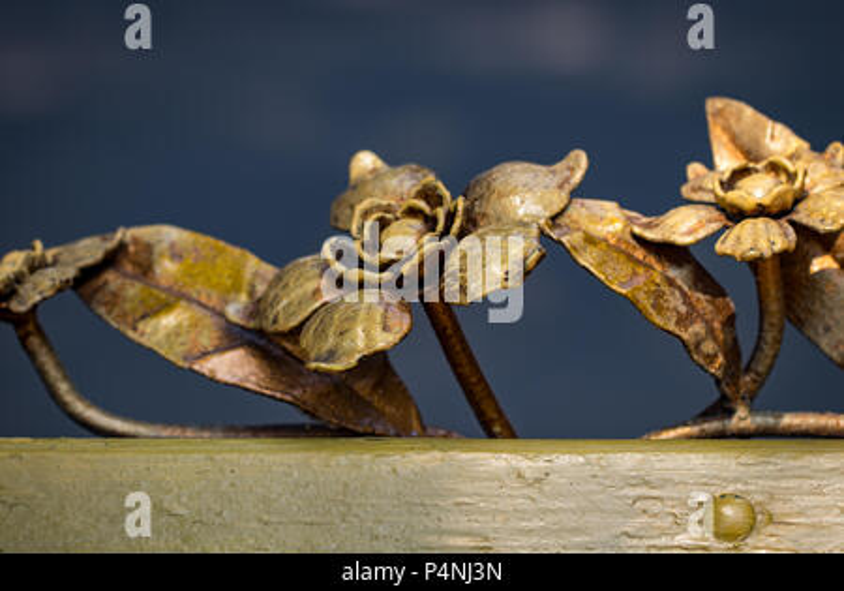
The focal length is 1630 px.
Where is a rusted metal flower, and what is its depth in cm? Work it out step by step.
Location: (409, 254)
Endpoints: (252, 325), (582, 167)
Apparent size = sqrt((582 - 252)**2 + (325 - 167)**2) = 366 px
True size ~ 9.1 cm
Depth = focal length * true size / apparent size = 1630 * 9.1 / 366 = 40.5 cm
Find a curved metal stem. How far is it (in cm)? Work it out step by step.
Location: (126, 424)
Endpoints: (32, 364), (347, 436)
Apparent size = sqrt((347 - 32)**2 + (436 - 364)**2) = 323 px
True size ~ 9.0 cm
Depth = focal length * true size / apparent size = 1630 * 9.0 / 323 = 45.4 cm
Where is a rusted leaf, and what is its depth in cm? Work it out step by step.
Location: (220, 349)
Endpoints: (111, 263), (419, 432)
Apparent size = sqrt((419 - 111)**2 + (432 - 263)**2) = 351 px
True size ~ 9.5 cm
Depth = focal length * true size / apparent size = 1630 * 9.5 / 351 = 44.1 cm
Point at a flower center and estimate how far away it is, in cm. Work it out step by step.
Location: (400, 233)
Endpoints: (336, 267), (462, 197)
Apparent size = sqrt((462 - 336)**2 + (267 - 197)**2) = 144 px
True size ~ 3.6 cm
Depth = focal length * true size / apparent size = 1630 * 3.6 / 144 = 40.8 cm
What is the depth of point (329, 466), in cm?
38.9
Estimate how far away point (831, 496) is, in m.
0.381
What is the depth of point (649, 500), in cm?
38.4
